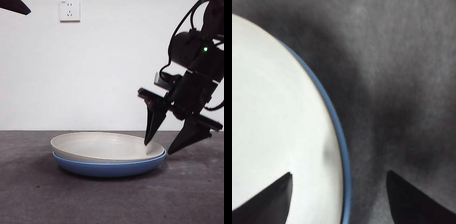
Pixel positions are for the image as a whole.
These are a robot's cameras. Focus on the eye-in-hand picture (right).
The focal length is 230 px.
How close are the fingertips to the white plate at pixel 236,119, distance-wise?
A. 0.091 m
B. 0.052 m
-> A
